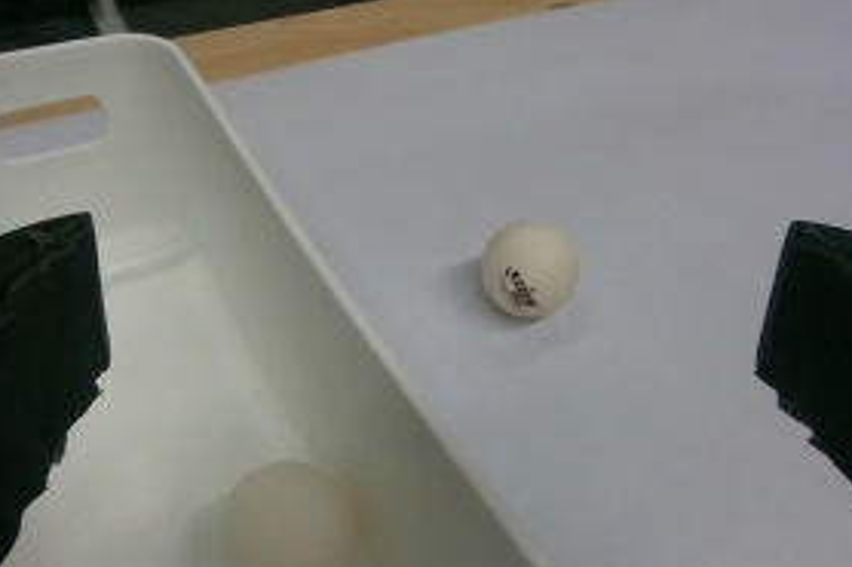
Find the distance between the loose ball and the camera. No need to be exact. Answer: 10in.
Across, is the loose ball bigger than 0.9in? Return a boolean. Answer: True
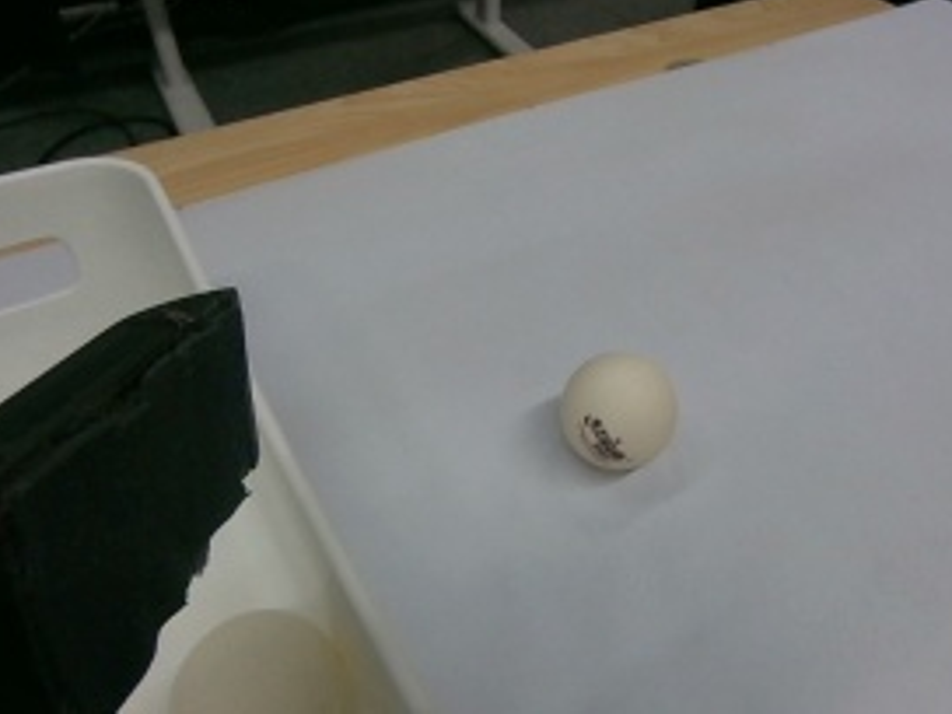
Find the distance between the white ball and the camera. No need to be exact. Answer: 10in.
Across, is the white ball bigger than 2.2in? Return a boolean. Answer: False
